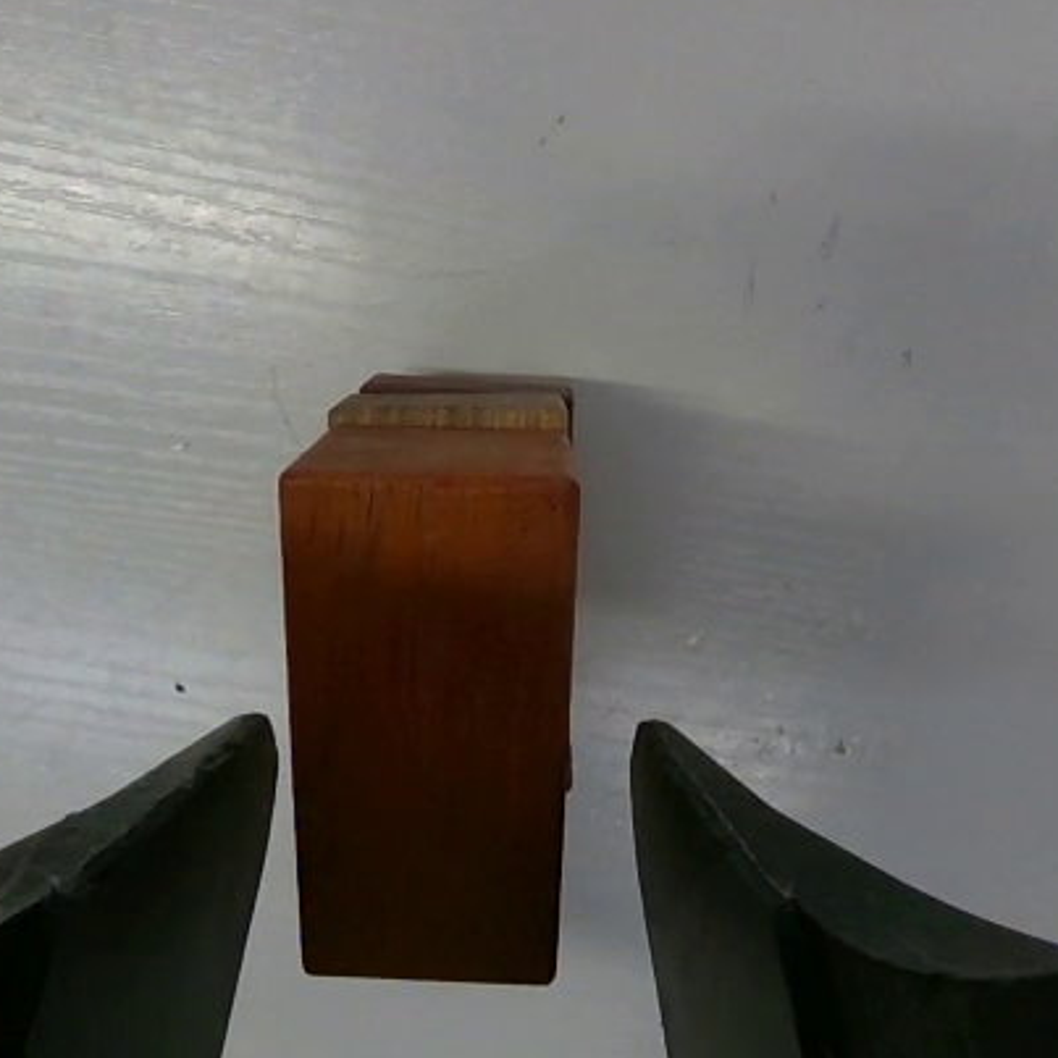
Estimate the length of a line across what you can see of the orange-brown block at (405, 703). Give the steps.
Real span ≈ 2.9 cm
Endpoints: (292, 701), (568, 708)
Apparent span = √((568 − 292)² + (708 − 701)²) = 276 px
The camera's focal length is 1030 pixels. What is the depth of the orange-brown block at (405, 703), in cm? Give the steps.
Distance = focal length × real span / apparent span = 1030 × 2.9 / 276 = 10.8 cm
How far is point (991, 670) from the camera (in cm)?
18.3
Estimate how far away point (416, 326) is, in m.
0.166
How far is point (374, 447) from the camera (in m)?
0.112
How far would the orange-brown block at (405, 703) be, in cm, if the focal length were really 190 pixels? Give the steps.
Distance = focal length × real span / apparent span = 190 × 2.9 / 276 = 2.0 cm
